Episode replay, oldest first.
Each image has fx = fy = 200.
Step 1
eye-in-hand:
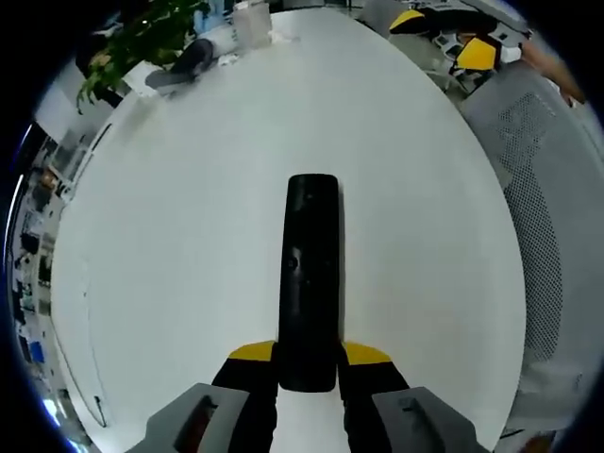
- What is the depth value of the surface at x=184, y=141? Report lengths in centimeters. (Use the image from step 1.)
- about 19.2 centimetres
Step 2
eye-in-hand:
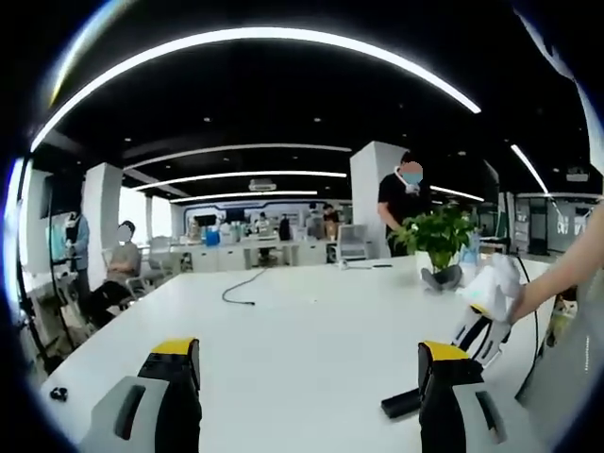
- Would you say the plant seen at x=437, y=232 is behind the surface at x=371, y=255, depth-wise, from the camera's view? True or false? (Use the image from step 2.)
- false
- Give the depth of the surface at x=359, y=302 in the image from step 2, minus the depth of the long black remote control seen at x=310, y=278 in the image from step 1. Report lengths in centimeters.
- 48.6 centimetres
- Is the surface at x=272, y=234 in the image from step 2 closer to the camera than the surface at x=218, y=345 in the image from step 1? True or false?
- false
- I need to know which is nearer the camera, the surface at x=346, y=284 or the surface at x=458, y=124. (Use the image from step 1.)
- the surface at x=346, y=284
